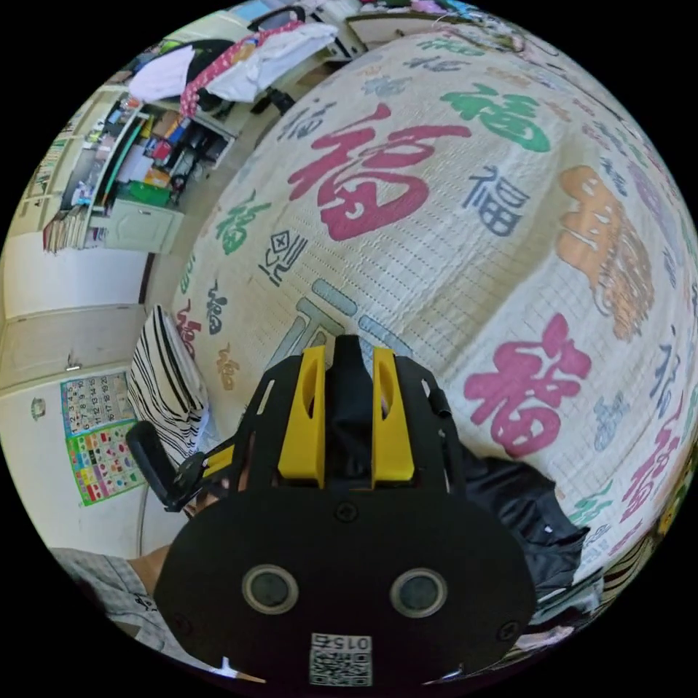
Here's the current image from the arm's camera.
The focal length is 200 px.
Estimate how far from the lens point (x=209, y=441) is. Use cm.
28.8cm
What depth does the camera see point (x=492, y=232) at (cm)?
10.7cm
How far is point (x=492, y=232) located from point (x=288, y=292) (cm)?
17.1cm
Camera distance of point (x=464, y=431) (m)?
0.129m
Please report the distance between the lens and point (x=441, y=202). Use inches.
4.7in
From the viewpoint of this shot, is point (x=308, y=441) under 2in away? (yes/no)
no
